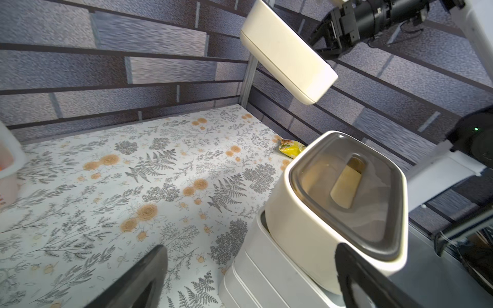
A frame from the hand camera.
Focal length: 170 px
[request] How far should you strafe to line up with the matching brown-lidded tissue box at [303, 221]? I need it in cm. Roughly is fine. Digits only. Positive means right.
[reply] +5
[request] How much distance separates the camera from the matching brown-lidded tissue box? I need it in cm. Roughly is fine. Digits only.
[reply] 15
